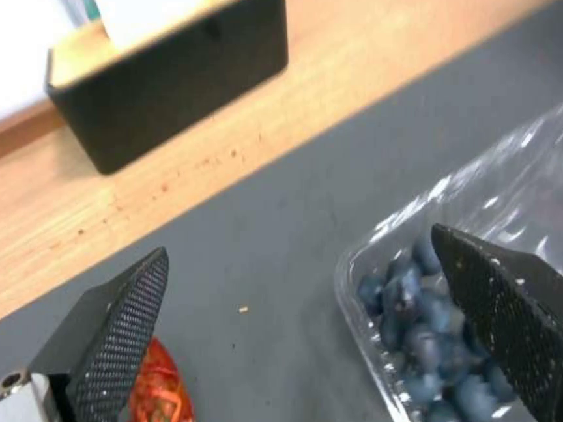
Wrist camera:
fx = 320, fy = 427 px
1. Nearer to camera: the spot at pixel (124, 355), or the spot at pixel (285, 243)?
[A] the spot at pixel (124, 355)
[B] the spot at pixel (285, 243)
[A]
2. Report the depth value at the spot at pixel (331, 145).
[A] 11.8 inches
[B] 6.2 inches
[A]
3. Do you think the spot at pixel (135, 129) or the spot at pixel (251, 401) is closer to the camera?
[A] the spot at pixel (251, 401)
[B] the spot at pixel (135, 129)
[A]
